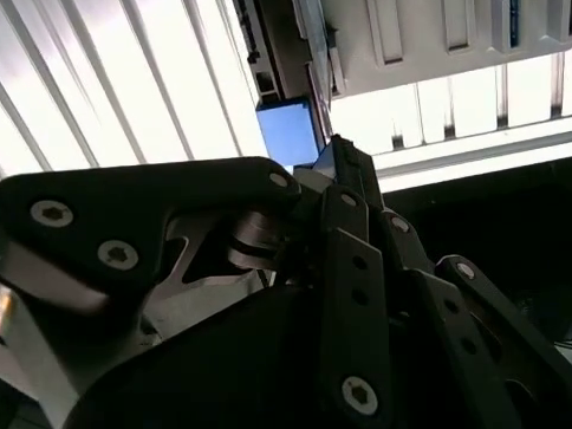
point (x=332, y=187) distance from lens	12.1 cm
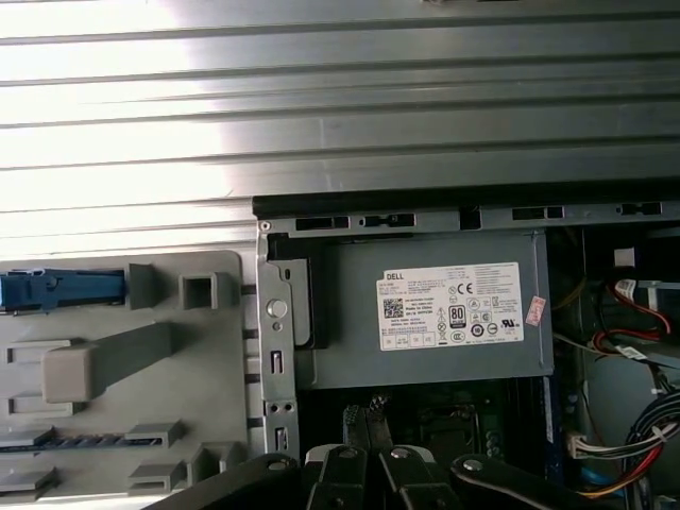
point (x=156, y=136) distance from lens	38.0 cm
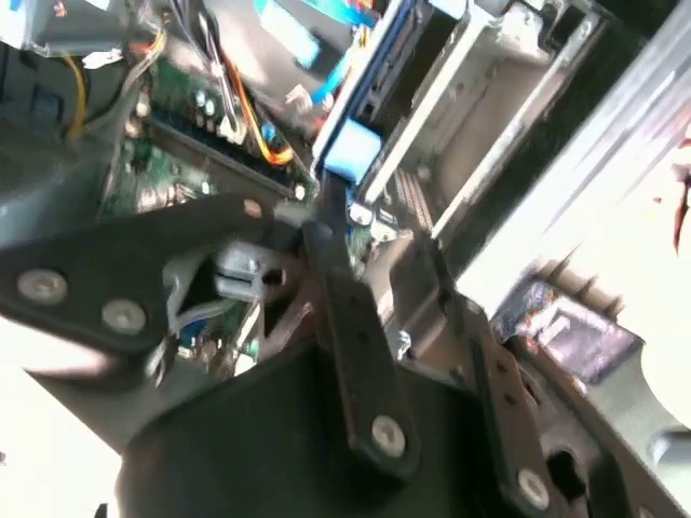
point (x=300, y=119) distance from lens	31.5 cm
